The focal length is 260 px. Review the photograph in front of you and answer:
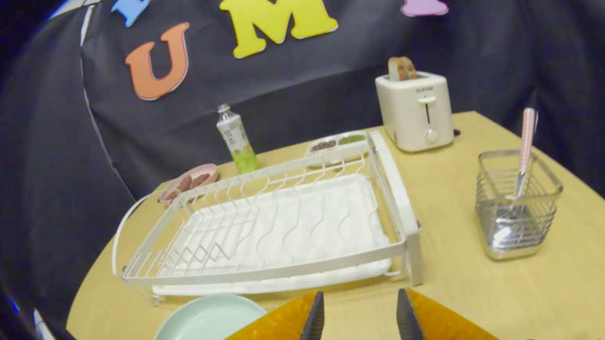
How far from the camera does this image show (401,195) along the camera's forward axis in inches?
7.73

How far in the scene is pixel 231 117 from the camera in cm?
57.2

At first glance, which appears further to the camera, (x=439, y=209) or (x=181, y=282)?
(x=439, y=209)

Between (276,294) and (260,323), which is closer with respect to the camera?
(260,323)

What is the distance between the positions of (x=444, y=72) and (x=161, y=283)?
34.97 inches

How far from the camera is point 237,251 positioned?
13.85 inches

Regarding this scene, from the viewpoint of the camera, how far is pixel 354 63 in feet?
2.259

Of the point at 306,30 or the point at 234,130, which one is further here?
the point at 306,30

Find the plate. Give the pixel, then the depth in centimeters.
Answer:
[202, 323], 22.7 centimeters

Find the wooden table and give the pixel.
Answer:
(586, 276)

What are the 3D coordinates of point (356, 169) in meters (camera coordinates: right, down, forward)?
(0.102, -0.001, 0.475)

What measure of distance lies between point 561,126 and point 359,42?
29.05 inches

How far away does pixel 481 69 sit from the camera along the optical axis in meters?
0.612

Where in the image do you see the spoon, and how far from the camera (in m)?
(523, 156), 0.182 m

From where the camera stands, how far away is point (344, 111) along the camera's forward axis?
29.92 inches

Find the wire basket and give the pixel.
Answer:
[514, 205]

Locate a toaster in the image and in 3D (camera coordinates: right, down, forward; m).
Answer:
[414,111], at (0.201, -0.129, 0.431)

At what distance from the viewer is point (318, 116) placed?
2.553ft

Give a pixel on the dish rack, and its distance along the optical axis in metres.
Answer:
[271, 228], 0.370 metres

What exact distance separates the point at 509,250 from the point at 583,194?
20.1 centimetres

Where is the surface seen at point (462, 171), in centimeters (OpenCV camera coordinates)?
(26.1, -0.2, 36.4)

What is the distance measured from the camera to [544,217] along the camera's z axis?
14.6 cm

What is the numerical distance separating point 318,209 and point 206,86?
65.1cm
